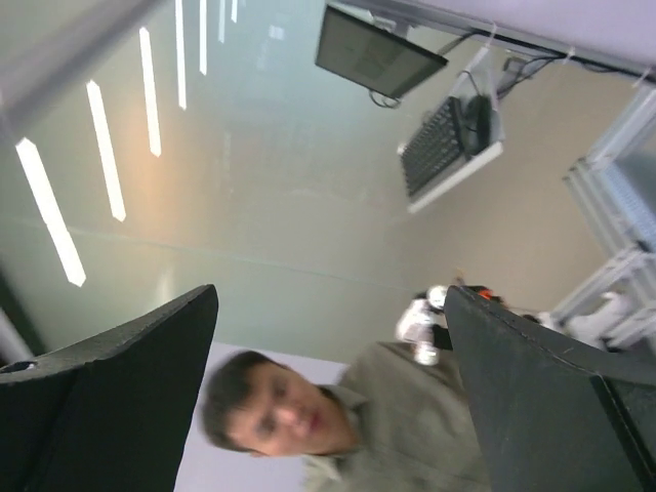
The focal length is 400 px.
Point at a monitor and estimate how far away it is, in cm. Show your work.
Position in the image: (374, 51)
Edges: (320, 33), (424, 81)
Apparent span = sqrt((424 - 320)**2 + (81 - 33)**2) = 115 px
Real span ~ 18.9 cm
Depth = focal length * real span / apparent span = 400 * 18.9 / 115 = 65.7 cm
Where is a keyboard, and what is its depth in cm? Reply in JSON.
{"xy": [441, 149], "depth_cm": 79.9}
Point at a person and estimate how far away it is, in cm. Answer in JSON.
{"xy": [297, 420], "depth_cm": 62.5}
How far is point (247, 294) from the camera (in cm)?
180.7
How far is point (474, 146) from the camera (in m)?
0.69
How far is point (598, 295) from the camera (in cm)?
79.2
